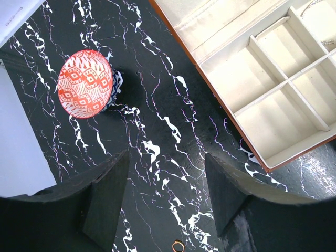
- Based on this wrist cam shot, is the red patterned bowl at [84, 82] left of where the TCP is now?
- yes
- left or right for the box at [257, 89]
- right
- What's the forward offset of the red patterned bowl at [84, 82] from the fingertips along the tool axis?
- approximately 23.6 centimeters
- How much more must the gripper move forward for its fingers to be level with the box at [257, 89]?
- approximately 16.2 centimeters
